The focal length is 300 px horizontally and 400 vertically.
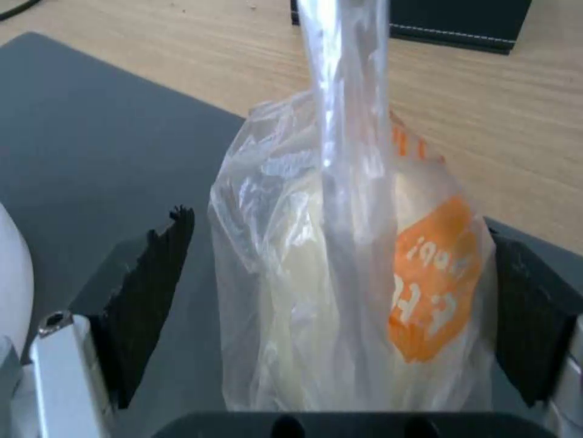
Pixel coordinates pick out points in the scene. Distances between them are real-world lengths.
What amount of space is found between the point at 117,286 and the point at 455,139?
0.211 meters

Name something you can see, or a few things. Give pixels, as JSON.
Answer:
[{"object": "small knotted clear bag", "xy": [340, 273]}]

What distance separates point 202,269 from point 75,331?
10.0 cm

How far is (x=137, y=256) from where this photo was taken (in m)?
0.090

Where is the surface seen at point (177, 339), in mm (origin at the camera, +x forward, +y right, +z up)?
(150, -58, -46)

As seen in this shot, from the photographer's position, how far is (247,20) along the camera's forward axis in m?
0.312

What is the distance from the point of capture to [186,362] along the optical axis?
0.145 meters

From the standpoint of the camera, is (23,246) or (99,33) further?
(99,33)

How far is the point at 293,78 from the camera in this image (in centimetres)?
25.4

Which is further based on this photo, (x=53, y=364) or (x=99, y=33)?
(x=99, y=33)

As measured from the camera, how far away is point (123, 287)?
0.081m

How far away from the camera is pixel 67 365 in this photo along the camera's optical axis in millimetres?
62

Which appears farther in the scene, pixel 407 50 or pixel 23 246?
pixel 407 50

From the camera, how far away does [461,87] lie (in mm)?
232

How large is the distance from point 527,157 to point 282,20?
236 millimetres

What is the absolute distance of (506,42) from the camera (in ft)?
0.793

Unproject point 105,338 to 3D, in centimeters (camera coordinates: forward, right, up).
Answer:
(7.4, -4.7, -2.3)

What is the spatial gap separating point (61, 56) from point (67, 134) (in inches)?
4.27
